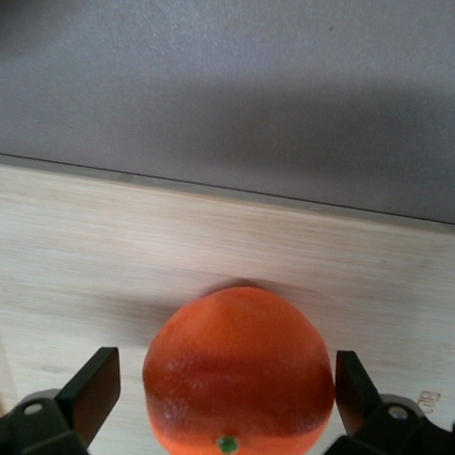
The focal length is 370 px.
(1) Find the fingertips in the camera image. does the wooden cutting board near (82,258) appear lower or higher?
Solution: In the camera image, the wooden cutting board near (82,258) appears higher than the fingertips.
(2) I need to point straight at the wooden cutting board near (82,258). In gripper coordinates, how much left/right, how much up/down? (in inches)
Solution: It's 2.6 inches to the left and 2.0 inches up in the gripper's frame.
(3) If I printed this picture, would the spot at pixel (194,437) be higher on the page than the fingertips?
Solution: No.
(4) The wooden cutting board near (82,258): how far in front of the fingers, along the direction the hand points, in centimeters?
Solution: 0.6 centimeters ahead.
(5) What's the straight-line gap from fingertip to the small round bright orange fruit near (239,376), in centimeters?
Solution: 4.4 centimeters.
